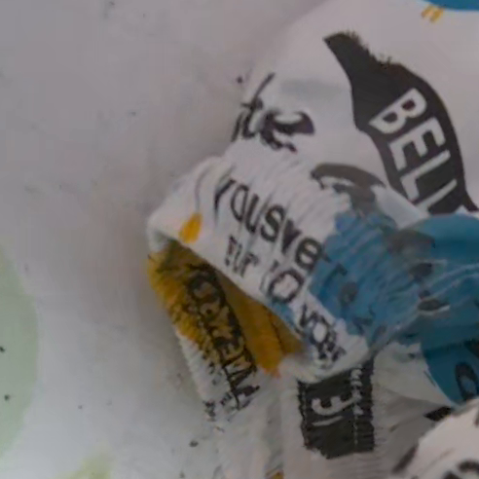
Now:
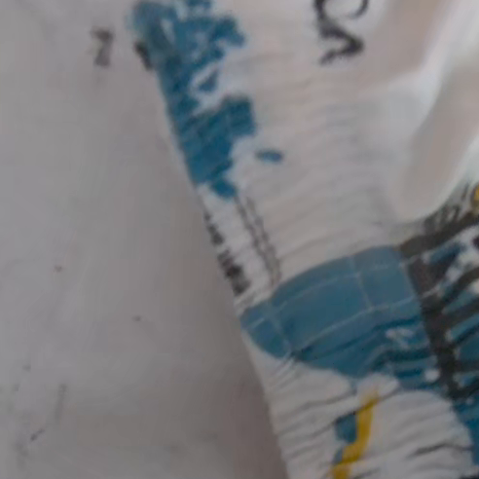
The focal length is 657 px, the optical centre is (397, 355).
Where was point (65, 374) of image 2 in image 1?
out of view
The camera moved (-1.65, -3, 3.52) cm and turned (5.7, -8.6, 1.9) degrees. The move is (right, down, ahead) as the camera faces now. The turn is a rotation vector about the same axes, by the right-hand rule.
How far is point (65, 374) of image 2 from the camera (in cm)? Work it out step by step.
In image 1: out of view, so can't triangulate
Estimated depth: about 10.3 cm
